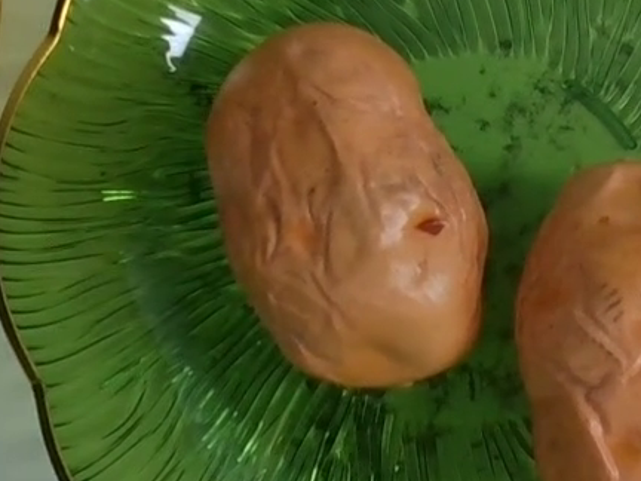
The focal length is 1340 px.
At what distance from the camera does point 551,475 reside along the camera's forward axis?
327mm

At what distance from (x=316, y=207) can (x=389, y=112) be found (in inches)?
1.16

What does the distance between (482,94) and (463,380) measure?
0.271 ft

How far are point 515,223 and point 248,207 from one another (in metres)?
0.087

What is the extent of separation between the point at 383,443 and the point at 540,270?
73 mm

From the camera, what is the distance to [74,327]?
1.170ft

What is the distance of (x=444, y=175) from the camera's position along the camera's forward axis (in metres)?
0.333

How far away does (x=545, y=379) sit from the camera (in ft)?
1.056

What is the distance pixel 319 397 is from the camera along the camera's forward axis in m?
0.370

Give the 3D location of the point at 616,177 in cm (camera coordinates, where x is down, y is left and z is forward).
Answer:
(-1.5, -7.2, 32.6)

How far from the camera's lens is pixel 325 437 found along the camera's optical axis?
36.9 centimetres

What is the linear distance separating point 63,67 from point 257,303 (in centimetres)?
8.4

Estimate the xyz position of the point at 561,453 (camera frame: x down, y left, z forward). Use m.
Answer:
(0.051, -0.058, 0.321)

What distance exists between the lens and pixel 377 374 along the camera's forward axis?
0.336 metres

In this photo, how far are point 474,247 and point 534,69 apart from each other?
0.074 m

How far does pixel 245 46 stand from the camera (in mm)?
384

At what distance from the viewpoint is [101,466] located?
346 mm

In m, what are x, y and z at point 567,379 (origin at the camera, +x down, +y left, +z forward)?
(0.033, -0.059, 0.316)
